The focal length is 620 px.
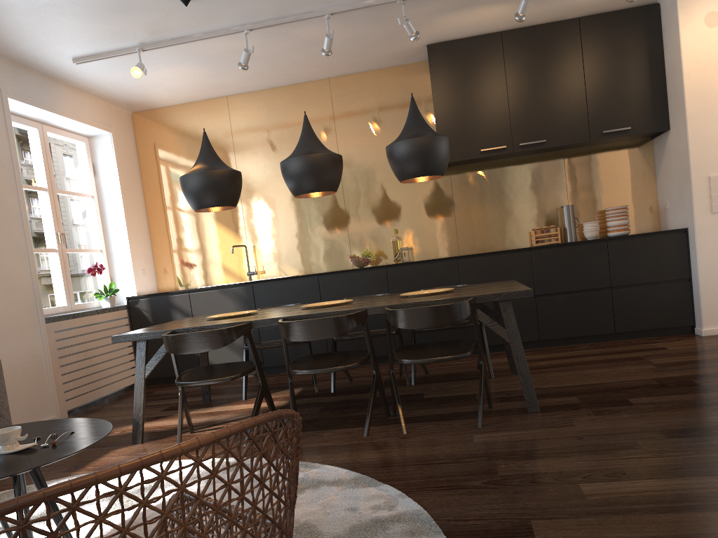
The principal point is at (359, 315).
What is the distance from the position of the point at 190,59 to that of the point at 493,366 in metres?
3.55

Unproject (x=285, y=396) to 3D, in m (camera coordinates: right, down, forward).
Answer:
(-0.56, 0.61, 4.72)

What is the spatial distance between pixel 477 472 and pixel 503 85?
3.98 m

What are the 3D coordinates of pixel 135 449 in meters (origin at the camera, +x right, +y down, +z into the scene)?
(-1.33, 0.80, 3.69)

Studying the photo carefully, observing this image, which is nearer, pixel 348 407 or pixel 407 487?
pixel 407 487

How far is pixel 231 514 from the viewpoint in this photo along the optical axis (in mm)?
926

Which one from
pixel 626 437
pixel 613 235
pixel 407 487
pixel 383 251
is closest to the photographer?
pixel 407 487

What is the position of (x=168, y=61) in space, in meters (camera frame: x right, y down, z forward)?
(-1.59, -2.12, 5.17)

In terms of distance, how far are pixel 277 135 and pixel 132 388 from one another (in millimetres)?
2891

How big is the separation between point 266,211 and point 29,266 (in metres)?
2.38

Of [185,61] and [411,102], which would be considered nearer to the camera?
[411,102]

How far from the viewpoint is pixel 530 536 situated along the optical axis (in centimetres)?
198

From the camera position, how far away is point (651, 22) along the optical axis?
5210 mm

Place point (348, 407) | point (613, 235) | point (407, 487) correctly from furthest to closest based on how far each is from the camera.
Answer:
1. point (613, 235)
2. point (348, 407)
3. point (407, 487)

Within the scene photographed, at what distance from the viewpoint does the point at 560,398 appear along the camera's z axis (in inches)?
143

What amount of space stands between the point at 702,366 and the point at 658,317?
1.31 m

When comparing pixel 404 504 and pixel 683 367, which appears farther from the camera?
pixel 683 367

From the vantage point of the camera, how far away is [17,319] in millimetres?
4517

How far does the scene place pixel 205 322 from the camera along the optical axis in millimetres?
3954

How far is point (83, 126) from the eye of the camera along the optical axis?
570 cm

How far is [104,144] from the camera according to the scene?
608cm

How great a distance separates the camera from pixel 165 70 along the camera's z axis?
5359 millimetres

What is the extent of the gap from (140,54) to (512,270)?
3523 millimetres
